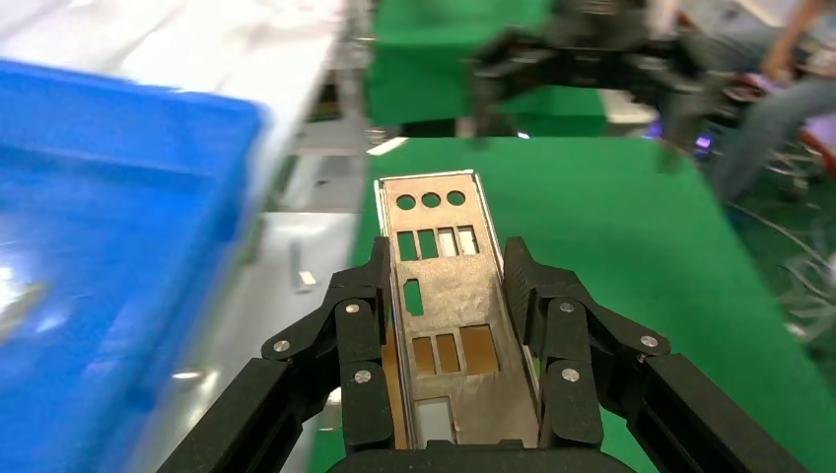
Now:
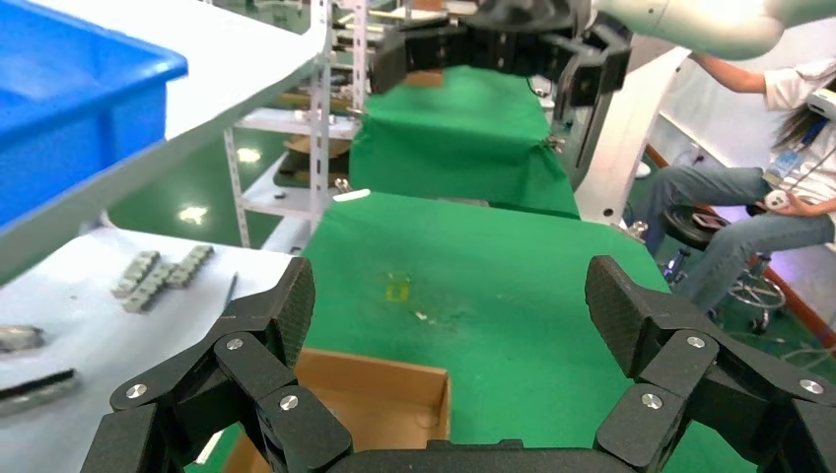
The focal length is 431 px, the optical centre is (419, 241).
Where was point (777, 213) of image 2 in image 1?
[823, 77]
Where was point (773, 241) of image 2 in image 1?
[814, 109]
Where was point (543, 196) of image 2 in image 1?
[569, 102]
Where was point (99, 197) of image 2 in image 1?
[229, 266]
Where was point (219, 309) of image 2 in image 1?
[288, 278]
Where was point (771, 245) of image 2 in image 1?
[812, 113]
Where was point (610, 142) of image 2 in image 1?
hidden
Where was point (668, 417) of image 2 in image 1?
on the gripper
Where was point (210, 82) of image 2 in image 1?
[257, 89]
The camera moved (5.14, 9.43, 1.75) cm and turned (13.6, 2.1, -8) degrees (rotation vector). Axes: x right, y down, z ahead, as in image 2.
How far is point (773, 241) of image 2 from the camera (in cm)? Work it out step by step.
Same point in image 1: (814, 109)
Lens distortion: small
Corrected for the turn = (814, 109) rotated by (-13.6, -2.1, 8) degrees = (782, 268)
Shift in y = 268 − 241 = 27 px
Pixels from centre = 268 − 241 = 27 px
Depth = (focal length × move down − pixels from centre × move ahead) / shift = (431 × 9.43 − 27 × 1.75) / 27 = (4064.33 − 47.25) / 27 = 4017.08 / 27 = 148.8 cm
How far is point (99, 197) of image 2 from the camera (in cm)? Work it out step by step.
Same point in image 1: (229, 266)
Lens distortion: small
Corrected for the turn = (229, 266) rotated by (-13.6, -2.1, 8) degrees = (193, 343)
Shift in y = 343 − 197 = 146 px
Pixels from centre = 343 − 241 = 102 px
Depth = (focal length × move down − pixels from centre × move ahead) / shift = (431 × 9.43 − 102 × 1.75) / 146 = (4064.33 − 178.5) / 146 = 3885.83 / 146 = 26.6 cm
